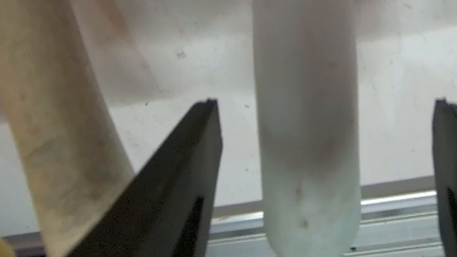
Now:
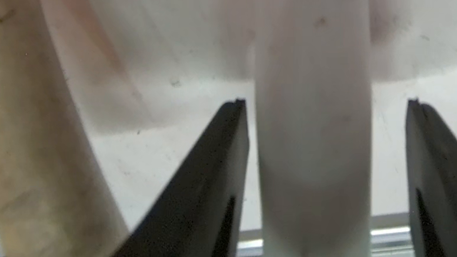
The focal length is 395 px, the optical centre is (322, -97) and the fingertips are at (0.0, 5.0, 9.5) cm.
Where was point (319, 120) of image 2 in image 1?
[307, 65]
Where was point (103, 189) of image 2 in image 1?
[117, 143]
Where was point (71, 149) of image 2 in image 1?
[89, 103]
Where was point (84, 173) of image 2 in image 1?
[101, 126]
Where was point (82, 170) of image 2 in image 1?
[99, 123]
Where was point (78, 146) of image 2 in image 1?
[95, 101]
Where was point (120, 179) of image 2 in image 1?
[128, 151]
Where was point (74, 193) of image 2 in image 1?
[93, 142]
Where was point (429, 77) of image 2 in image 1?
[413, 43]
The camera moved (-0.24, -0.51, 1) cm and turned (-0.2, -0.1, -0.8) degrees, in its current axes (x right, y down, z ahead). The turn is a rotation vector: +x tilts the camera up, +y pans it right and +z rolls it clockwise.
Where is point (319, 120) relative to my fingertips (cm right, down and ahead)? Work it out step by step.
In image 1: (307, 65)
Lens distortion: small
Without the rotation = (307, 65) rotated by (0.2, 0.1, 0.8) degrees = (305, 63)
Disparity in y = 63 - 120 = -57 px
Pixels from centre = 63 - (-97) = 160 px
Depth = (focal length * move down - pixels from centre * move ahead) / disparity = (395 * (-0.51) - 160 * 1) / (-57) = (-201.45 - 160) / (-57) = -361.45 / (-57) = 6.3 cm
Right of the camera ~ -0.1 cm
Down from the camera ~ 3.3 cm
From the fingertips = (right, down, depth) - fingertips = (-0.1, 3.3, 6.3) - (0.0, 5.0, 9.5) = (-0.1, -1.7, -3.2) cm
Would closing now pinch that exact spot? no
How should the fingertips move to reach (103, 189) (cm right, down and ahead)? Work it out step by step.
In image 1: (117, 143)
Lens distortion: small
Without the rotation = (117, 143) rotated by (0.2, 0.1, 0.8) degrees = (115, 138)
Disparity in y = 138 - 189 = -51 px
Pixels from centre = 138 - (-97) = 235 px
Depth = (focal length * move down - pixels from centre * move ahead) / disparity = (395 * (-0.51) - 235 * 1) / (-51) = (-201.45 - 235) / (-51) = -436.45 / (-51) = 8.6 cm
Right of the camera ~ -4.8 cm
Down from the camera ~ 5.8 cm
From the fingertips = (right, down, depth) - fingertips = (-4.8, 5.8, 8.6) - (0.0, 5.0, 9.5) = (-4.8, 0.8, -0.9) cm
Would closing now pinch that exact spot? maybe
